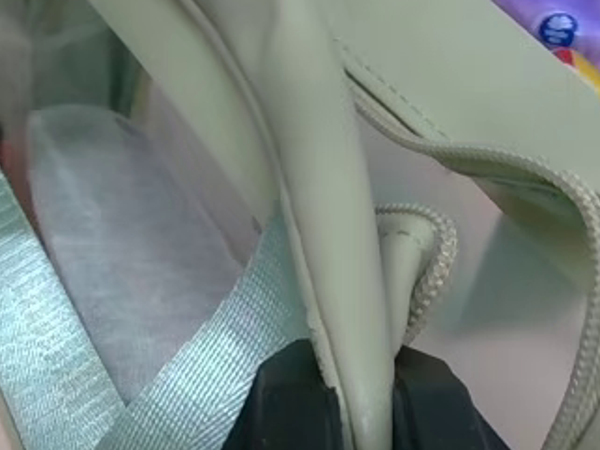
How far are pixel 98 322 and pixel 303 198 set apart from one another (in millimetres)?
110

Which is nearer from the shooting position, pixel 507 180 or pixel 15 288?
pixel 507 180

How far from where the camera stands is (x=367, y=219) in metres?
0.089

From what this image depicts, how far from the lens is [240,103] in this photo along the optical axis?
0.113 meters

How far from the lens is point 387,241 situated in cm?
9.3

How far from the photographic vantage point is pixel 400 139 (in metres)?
0.105

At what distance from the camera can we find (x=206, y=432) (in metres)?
0.108

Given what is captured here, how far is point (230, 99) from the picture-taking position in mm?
114

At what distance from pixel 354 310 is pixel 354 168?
2.1cm

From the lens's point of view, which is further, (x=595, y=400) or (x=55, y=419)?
(x=55, y=419)

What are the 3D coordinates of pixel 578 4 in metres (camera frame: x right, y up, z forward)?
(0.165, 0.130, 0.453)

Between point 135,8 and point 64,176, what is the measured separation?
0.284 feet

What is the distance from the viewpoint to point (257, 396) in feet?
0.240

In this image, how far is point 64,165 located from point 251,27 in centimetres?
11.2

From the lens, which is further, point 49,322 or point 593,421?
point 49,322

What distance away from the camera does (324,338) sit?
0.080 metres

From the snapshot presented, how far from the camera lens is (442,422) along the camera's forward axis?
2.78 inches

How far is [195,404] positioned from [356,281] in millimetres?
40

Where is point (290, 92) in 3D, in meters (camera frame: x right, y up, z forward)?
(-0.001, 0.018, 0.101)

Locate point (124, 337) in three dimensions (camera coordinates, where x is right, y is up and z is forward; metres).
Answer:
(-0.045, -0.029, 0.184)
